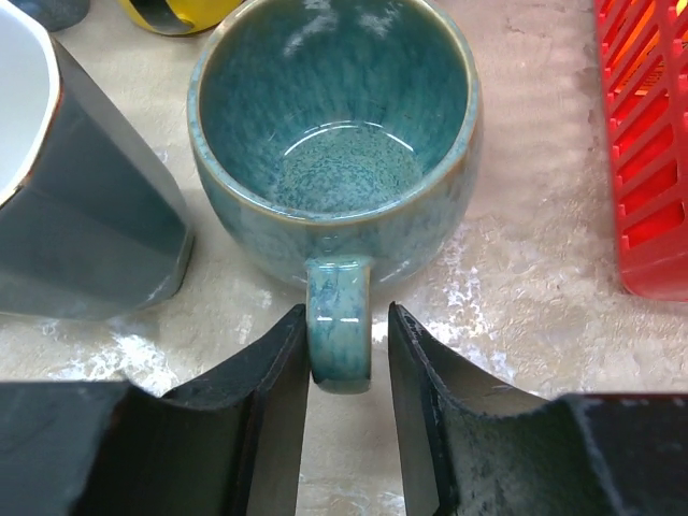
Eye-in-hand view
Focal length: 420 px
- Suppose you skip the teal glazed mug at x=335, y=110 except when it is nearer the camera than the handle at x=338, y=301. Do you skip the teal glazed mug?
- yes
- If you slide a sheet of paper up over the printed photo from its bottom edge, which of the handle or the teal glazed mug gets hidden first?
- the handle
